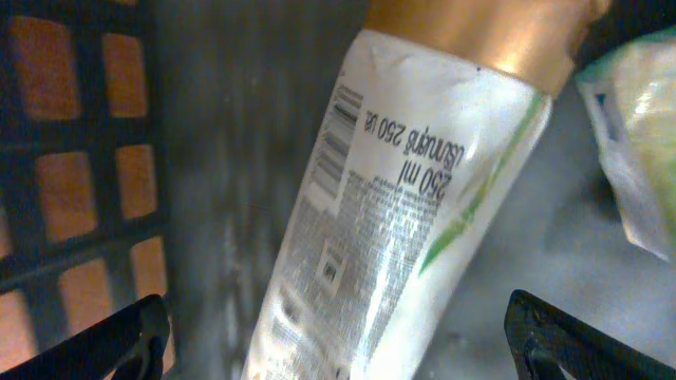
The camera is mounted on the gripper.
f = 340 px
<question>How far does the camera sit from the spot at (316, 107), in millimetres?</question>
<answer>129 millimetres</answer>
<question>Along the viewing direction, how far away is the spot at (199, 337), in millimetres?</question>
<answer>171 millimetres</answer>
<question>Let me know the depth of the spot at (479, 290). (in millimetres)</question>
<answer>127 millimetres</answer>
